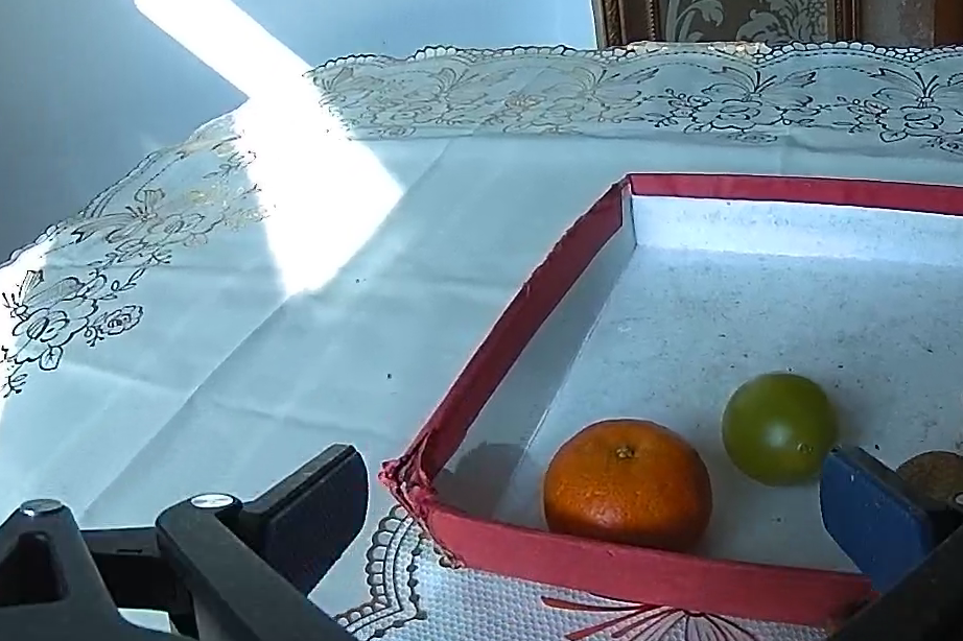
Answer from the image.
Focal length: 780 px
Which way should the wrist camera pan, left or right, to bring the red-rimmed white tray at 687,285 to the middle of the image? Right.
Suppose the red-rimmed white tray at 687,285 moved straight down the image without any sideways drift. Would it end up in the right half of the frame? Yes.
